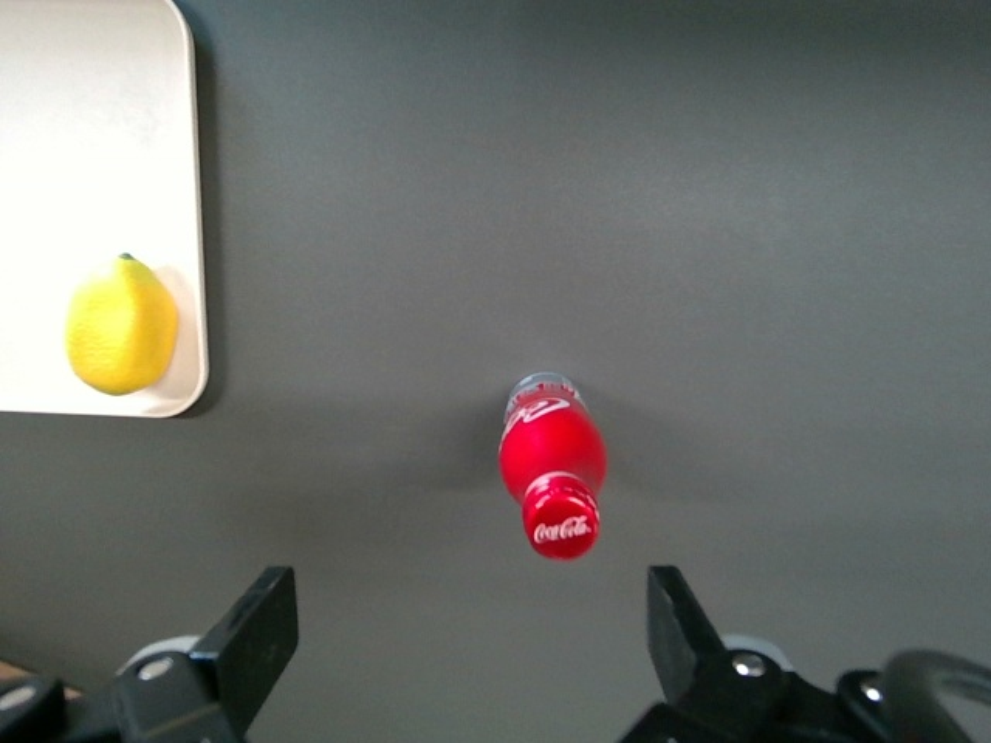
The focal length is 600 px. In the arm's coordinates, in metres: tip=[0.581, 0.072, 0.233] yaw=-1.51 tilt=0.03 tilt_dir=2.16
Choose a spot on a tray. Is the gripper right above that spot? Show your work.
Tray: pixel (189, 234)
Going straight down, the gripper lands at: (498, 402)
Error right in the image ≈ -0.194 m
Error up in the image ≈ 0.111 m
Image right, in the arm's axes = (cos(yaw), sin(yaw)) = (cos(-1.51), sin(-1.51)) = (0.061, -0.998)
Image up, in the arm's axes = (-sin(yaw), cos(yaw)) = (0.998, 0.061)
Move = error right × image right + error up × image up = -0.194 × (0.061, -0.998) + 0.111 × (0.998, 0.061) = (0.099, 0.200) m
New position = tip + move = (0.581, 0.072) + (0.099, 0.200) = (0.680, 0.272) m
Distance to move = √(0.099² + 0.200²) = 0.223 m
Lined up (within 0.02 m)? 0.223 ≥ 0.02, so no
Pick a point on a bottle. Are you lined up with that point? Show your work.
Bottle: pixel (553, 460)
Going straight down, the gripper lands at: (498, 402)
Error right in the image ≈ 0.028 m
Error up in the image ≈ 0.003 m
Image right, in the arm's axes = (cos(yaw), sin(yaw)) = (cos(-1.51), sin(-1.51)) = (0.061, -0.998)
Image up, in the arm's axes = (-sin(yaw), cos(yaw)) = (0.998, 0.061)
Move = error right × image right + error up × image up = 0.028 × (0.061, -0.998) + 0.003 × (0.998, 0.061) = (0.005, -0.028) m
New position = tip + move = (0.581, 0.072) + (0.005, -0.028) = (0.586, 0.044) m
Distance to move = √(0.005² + (-0.028)²) = 0.028 m
Lined up (within 0.02 m)? 0.028 ≥ 0.02, so no
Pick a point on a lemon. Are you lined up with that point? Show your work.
Lemon: pixel (120, 325)
Going straight down, the gripper lands at: (498, 402)
Error right in the image ≈ -0.217 m
Error up in the image ≈ 0.056 m
Image right, in the arm's axes = (cos(yaw), sin(yaw)) = (cos(-1.51), sin(-1.51)) = (0.061, -0.998)
Image up, in the arm's axes = (-sin(yaw), cos(yaw)) = (0.998, 0.061)
Move = error right × image right + error up × image up = -0.217 × (0.061, -0.998) + 0.056 × (0.998, 0.061) = (0.043, 0.220) m
New position = tip + move = (0.581, 0.072) + (0.043, 0.220) = (0.624, 0.292) m
Distance to move = √(0.043² + 0.220²) = 0.224 m
Lined up (within 0.02 m)? 0.224 ≥ 0.02, so no
